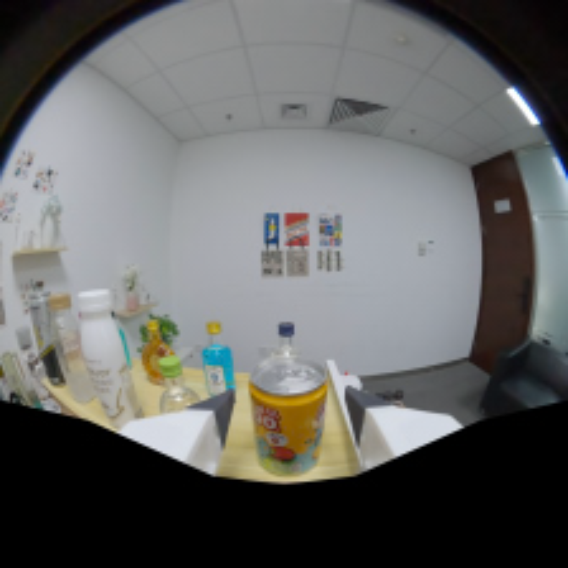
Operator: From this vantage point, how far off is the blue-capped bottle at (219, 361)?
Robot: Around 24.1 cm.
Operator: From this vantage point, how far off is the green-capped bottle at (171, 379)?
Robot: Around 14.3 cm.
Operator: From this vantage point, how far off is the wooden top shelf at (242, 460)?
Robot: Around 14.7 cm.
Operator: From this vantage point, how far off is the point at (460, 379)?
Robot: Around 168.4 cm.
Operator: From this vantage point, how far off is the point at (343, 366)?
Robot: Around 202.0 cm.
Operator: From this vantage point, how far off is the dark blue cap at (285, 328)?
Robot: Around 24.3 cm.
